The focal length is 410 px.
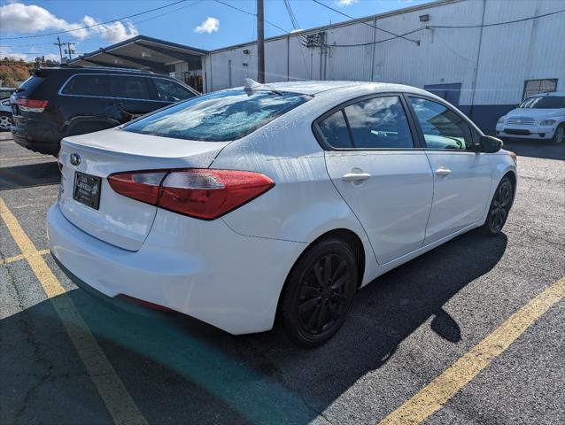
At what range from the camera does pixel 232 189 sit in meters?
1.92

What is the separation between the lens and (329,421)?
1976 millimetres

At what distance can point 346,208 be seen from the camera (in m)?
2.42

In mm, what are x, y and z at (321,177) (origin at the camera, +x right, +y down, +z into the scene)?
(219, -195, 2281)

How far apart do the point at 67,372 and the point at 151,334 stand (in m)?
0.52

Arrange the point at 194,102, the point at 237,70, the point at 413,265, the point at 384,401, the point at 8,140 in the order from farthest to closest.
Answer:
the point at 237,70 → the point at 8,140 → the point at 413,265 → the point at 194,102 → the point at 384,401

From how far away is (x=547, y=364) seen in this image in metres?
2.39

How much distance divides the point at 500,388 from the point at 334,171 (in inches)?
58.1

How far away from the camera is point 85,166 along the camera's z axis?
2.29m

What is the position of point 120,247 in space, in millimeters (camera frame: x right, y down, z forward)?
(-823, 178, 2088)

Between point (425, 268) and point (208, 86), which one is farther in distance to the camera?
point (208, 86)

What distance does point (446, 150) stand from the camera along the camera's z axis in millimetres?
3383

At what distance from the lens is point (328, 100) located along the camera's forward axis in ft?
8.48

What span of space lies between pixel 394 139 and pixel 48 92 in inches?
238

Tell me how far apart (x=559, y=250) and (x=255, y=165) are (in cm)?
360

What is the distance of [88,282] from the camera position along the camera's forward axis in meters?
2.18

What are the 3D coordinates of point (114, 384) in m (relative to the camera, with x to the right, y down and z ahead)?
(-0.89, 0.91, 2.17)

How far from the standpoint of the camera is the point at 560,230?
4.69 m

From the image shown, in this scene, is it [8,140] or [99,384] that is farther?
[8,140]

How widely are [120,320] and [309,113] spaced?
1.83 metres

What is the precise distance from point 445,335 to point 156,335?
1868 millimetres

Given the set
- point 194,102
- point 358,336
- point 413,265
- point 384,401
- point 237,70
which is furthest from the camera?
point 237,70

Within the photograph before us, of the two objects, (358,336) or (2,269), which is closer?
(358,336)
